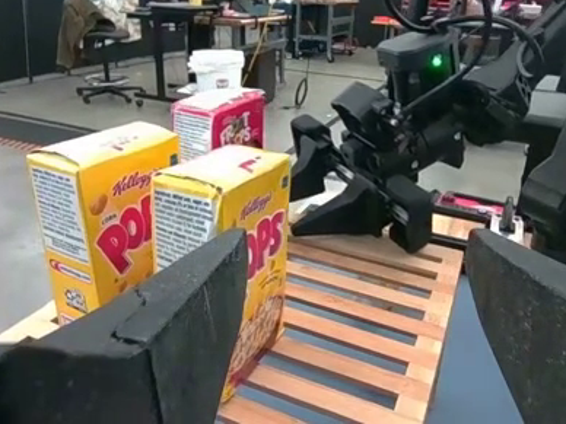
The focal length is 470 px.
What lateral correction lines the TCP up with the yellow boxes at (264, 246)? A rough figure will do. Answer: Left 4 cm
Does the TCP fall short of the yellow boxes at (264, 246) after 7.8 cm along its heading? Answer: Yes
